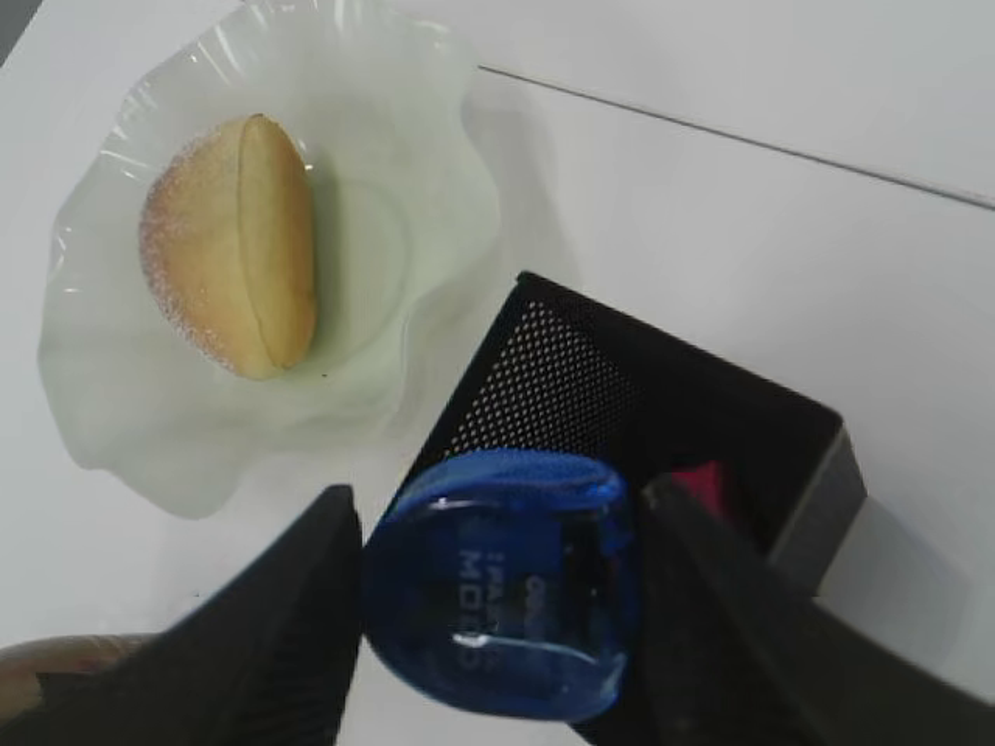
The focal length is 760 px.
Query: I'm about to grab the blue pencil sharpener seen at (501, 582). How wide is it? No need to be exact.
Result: Approximately 4 centimetres.
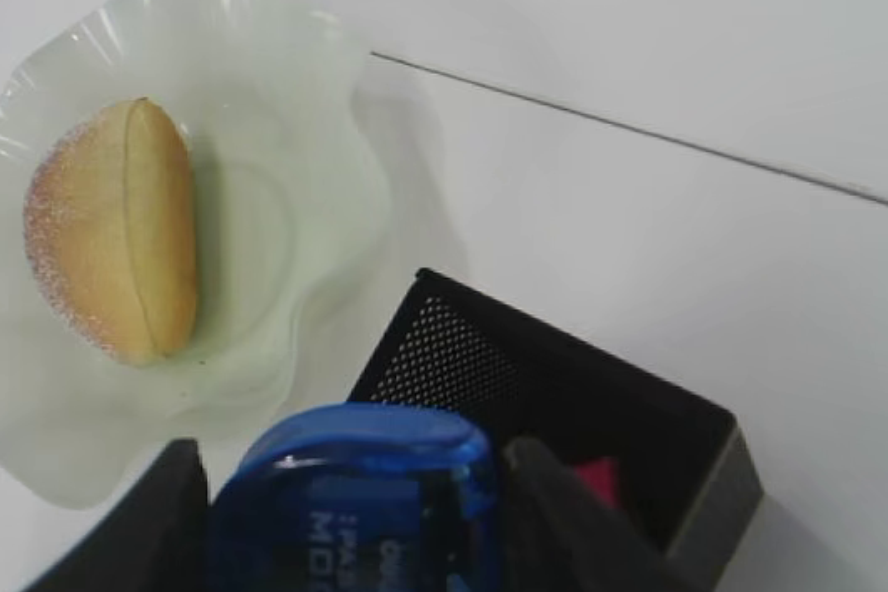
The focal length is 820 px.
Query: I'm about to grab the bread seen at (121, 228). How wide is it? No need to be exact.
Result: Approximately 7 centimetres.
